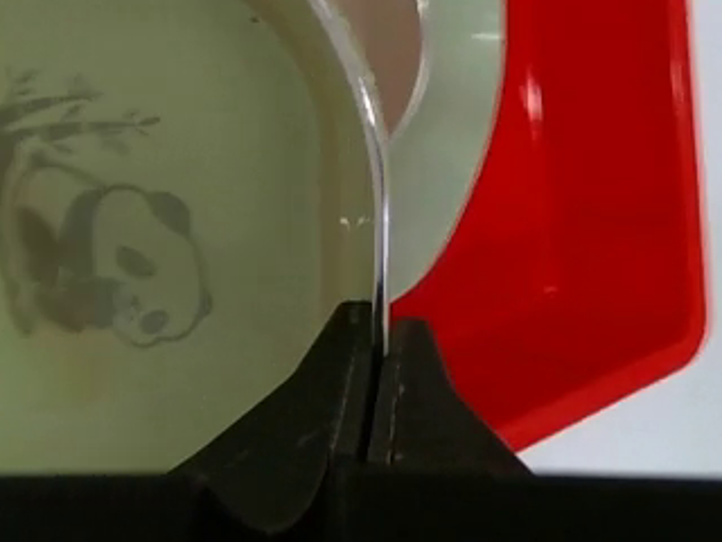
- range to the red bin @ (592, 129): 0.378 meters
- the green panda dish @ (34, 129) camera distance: 0.167 meters
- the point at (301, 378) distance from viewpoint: 0.110 meters
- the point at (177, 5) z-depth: 0.154 meters
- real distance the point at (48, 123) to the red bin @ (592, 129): 0.267 meters
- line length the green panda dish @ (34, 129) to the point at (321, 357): 0.084 meters
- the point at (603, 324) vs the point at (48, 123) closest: the point at (48, 123)
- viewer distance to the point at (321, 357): 0.117 meters
